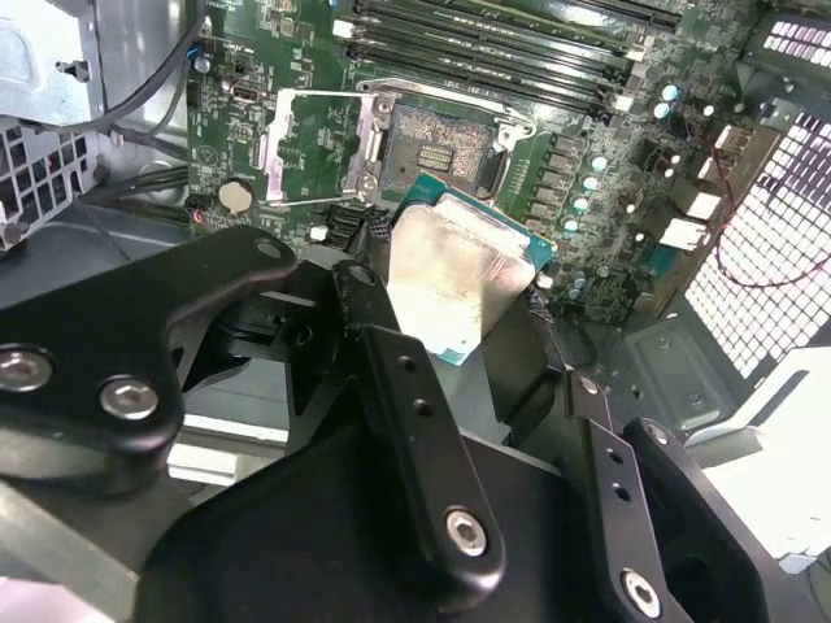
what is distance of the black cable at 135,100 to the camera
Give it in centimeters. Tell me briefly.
I'd estimate 23.3 cm.

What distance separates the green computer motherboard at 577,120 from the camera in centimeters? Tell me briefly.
28.7 cm.

